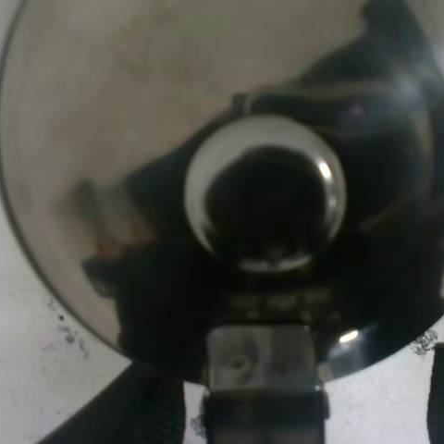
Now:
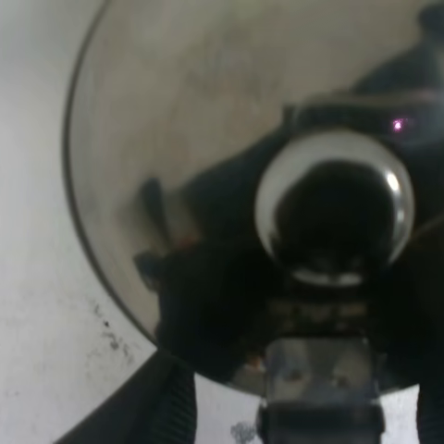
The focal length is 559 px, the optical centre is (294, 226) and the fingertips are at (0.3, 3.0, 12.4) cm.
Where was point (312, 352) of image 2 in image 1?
[252, 339]
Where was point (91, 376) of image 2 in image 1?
[46, 371]
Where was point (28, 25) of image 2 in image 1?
out of view
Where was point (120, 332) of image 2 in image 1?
[76, 326]
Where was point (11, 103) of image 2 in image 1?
out of view
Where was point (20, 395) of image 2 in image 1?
out of view
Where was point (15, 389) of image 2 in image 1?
out of view
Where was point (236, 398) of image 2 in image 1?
[194, 391]
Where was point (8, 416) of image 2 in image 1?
out of view
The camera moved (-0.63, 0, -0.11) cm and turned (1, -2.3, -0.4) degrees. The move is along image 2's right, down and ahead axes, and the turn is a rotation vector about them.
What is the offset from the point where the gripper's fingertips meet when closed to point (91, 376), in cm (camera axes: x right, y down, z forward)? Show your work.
In image 1: (46, 371)
Lens distortion: small
Without the rotation = (46, 371) rotated by (-1, 2.3, 0.4) degrees = (70, 377)
Parallax in x = 70 - 91 = -21 px
Pixels from centre = 70 - 294 = -224 px
Depth = (focal length × move right - pixels from centre × move ahead) / parallax = (559 × (-0.63) - (-224) × (-0.11)) / (-21) = (-352.17 - 24.64) / (-21) = -376.81 / (-21) = 17.9 cm
Right of the camera = (x - centre x) × depth / focal length = (91 - 294) × 17.9 / 559 = -6.5 cm
Down from the camera = (y - centre y) × depth / focal length = (376 - 226) × 17.9 / 559 = 4.8 cm
Offset = (right, down, depth) - fingertips = (-6.5, 4.8, 17.9) - (0.3, 3.0, 12.4) = (-6.8, 1.8, 5.5) cm
Between the fingers? no
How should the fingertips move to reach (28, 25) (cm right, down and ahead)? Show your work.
In image 1: out of view, so can't triangulate
Estimated depth ≈ 16.1 cm
Right of the camera = (x - centre x) × depth / focal length = (28 - 294) × 16.1 / 559 = -7.7 cm
Down from the camera = (y - centre y) × depth / focal length = (25 - 226) × 16.1 / 559 = -5.8 cm
Offset = (right, down, depth) - fingertips = (-7.7, -5.8, 16.1) - (0.3, 3.0, 12.4) = (-8.0, -8.8, 3.7) cm
Between the fingers? no
